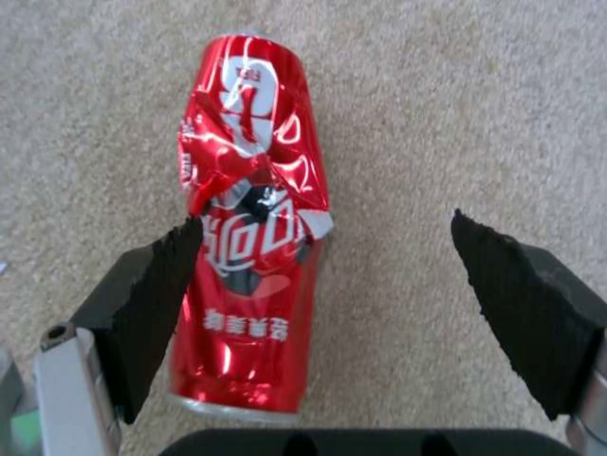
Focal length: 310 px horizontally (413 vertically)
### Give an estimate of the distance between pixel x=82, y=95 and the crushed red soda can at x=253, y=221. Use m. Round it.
0.17

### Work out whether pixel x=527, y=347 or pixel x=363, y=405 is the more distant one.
pixel x=363, y=405

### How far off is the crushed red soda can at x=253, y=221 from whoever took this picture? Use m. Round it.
0.12

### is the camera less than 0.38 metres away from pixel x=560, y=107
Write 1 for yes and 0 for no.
1

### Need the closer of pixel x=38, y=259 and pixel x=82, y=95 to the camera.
pixel x=38, y=259

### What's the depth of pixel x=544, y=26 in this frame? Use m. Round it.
0.20

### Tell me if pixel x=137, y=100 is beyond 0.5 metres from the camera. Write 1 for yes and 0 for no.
0

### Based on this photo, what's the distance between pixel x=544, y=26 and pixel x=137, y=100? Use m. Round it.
0.27

